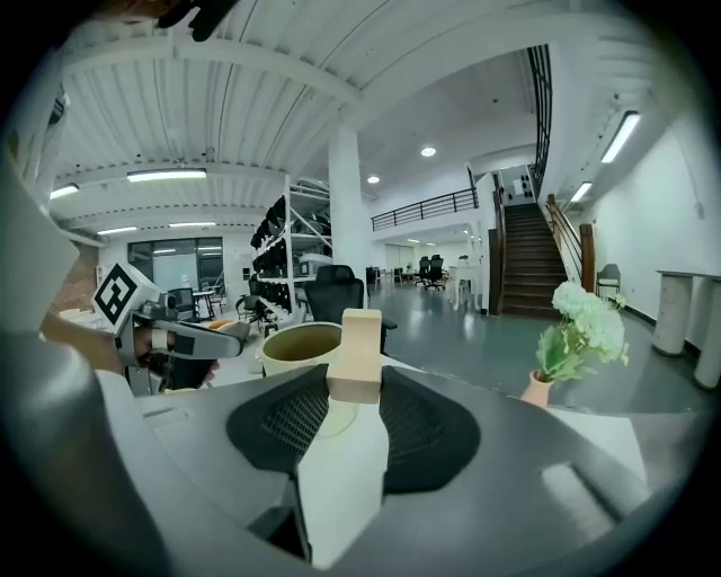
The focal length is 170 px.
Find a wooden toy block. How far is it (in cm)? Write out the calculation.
Pixel: (361, 352)
Edge pixels: (336, 356), (380, 356)
Apparent span = 380 - 336 = 44 px
Actual span ≈ 3.0 cm
Depth = focal length · actual span / apparent span = 170 · 3.0 / 44 = 11.6 cm
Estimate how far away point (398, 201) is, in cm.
628.9
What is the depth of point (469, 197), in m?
4.703
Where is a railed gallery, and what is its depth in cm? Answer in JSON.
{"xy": [424, 209], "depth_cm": 577.2}
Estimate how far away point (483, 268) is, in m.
2.205
